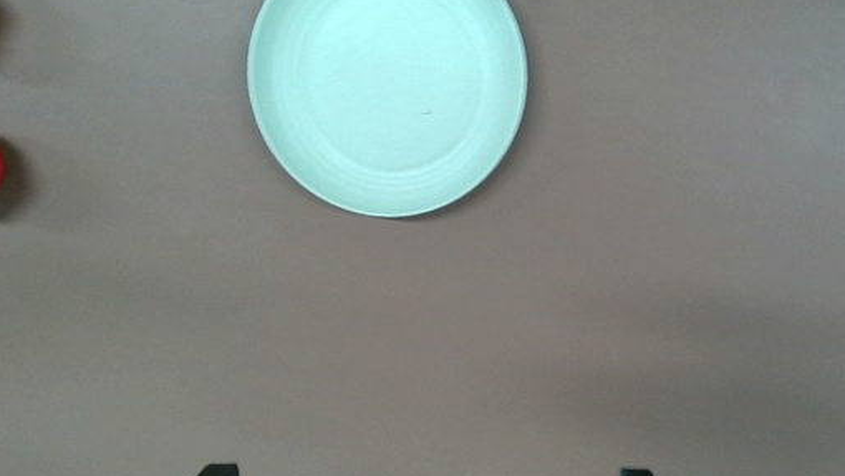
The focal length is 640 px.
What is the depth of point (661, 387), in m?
0.590
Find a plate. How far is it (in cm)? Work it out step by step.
Position in the image: (386, 67)
Edges: (247, 73), (526, 73)
Span in the image = 526 − 247 = 279 px
True span ≈ 22.9 cm
Distance from the camera = focal length × true span ÷ span in the image = 640 × 22.9 ÷ 279 = 52.5 cm
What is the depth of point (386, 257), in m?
0.579
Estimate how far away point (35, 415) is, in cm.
62.8
